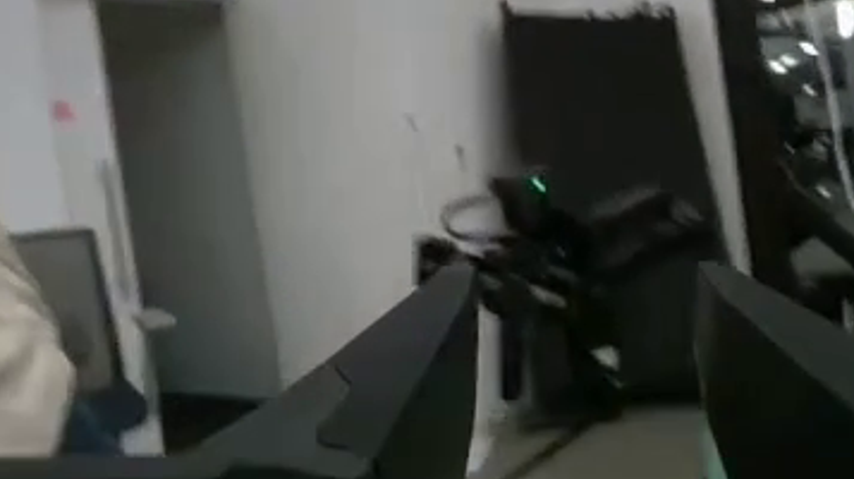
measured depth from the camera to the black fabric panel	360 centimetres
